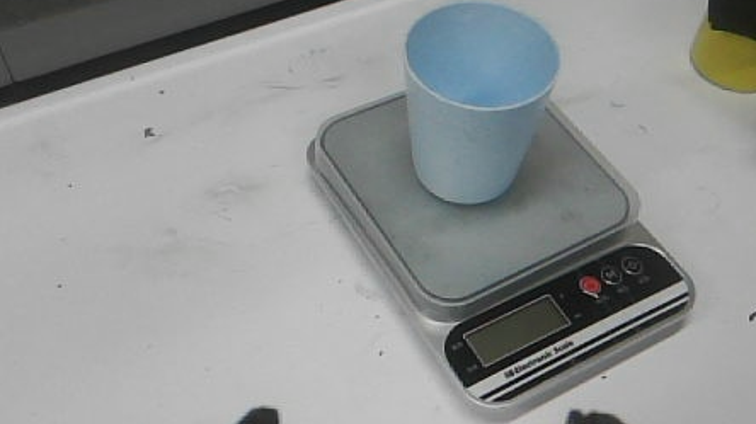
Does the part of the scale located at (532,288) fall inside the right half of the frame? yes
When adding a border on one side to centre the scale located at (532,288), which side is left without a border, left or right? left
